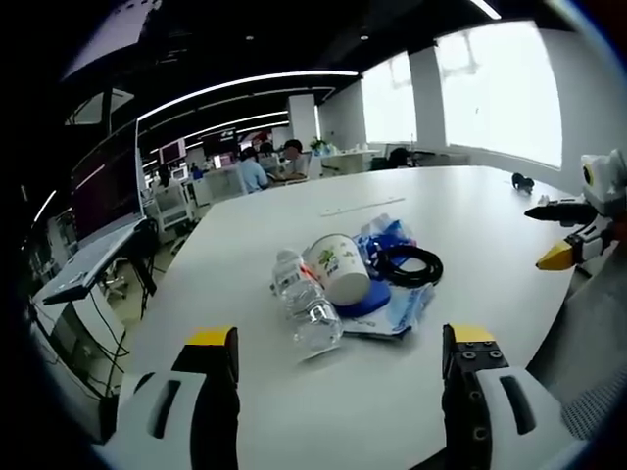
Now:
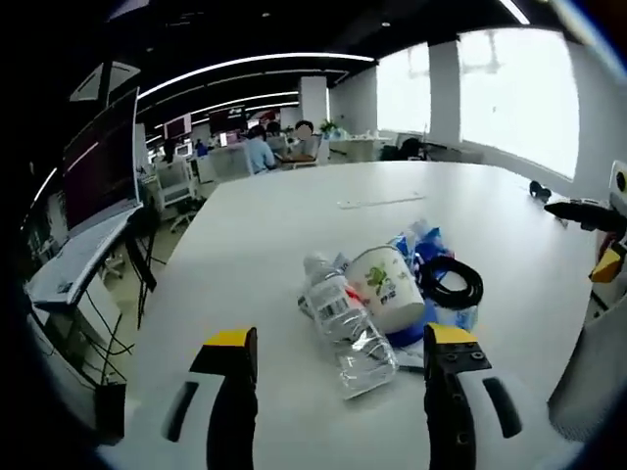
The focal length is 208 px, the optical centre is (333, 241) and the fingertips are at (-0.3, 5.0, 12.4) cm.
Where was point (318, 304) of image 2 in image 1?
[279, 280]
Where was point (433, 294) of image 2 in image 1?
[391, 276]
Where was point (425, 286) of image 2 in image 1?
[381, 269]
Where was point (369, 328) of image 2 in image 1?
[323, 302]
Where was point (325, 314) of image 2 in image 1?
[282, 286]
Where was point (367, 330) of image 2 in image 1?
[321, 304]
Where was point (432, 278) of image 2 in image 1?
[389, 262]
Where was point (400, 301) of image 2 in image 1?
[341, 272]
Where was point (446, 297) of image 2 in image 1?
[402, 277]
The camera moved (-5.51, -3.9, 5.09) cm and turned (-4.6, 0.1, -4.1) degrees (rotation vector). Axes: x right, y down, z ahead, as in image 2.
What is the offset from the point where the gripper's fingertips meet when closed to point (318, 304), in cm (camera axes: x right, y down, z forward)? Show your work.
Match in image 1: (279, 280)
Lens distortion: small
With the camera's turn undone = (279, 280) rotated by (4.6, -0.1, 4.1) degrees = (277, 259)
Shift in y = 259 - 304 = -45 px
Pixels from centre = 259 - 241 = 18 px
Depth = (focal length × move down - pixels from centre × move ahead) / shift = (208 × (-3.9) - 18 × 5.09) / (-45) = (-811.2 - 91.62) / (-45) = -902.82 / (-45) = 20.1 cm
Right of the camera ≈ -1.5 cm
Down from the camera ≈ 6.3 cm
Offset = (right, down, depth) - fingertips = (-1.5, 6.3, 20.1) - (-0.3, 5.0, 12.4) = (-1.2, 1.3, 7.7) cm
Would the fingertips close on that exact spot? no
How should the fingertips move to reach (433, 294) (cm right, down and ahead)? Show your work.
Match in image 1: (391, 276)
Lens distortion: too large to triangulate
Estimated depth ≈ 24.8 cm
Right of the camera ≈ 13.3 cm
Down from the camera ≈ 7.0 cm
Offset = (right, down, depth) - fingertips = (13.3, 7.0, 24.8) - (-0.3, 5.0, 12.4) = (13.6, 2.0, 12.4) cm
Would the fingertips close on that exact spot? no
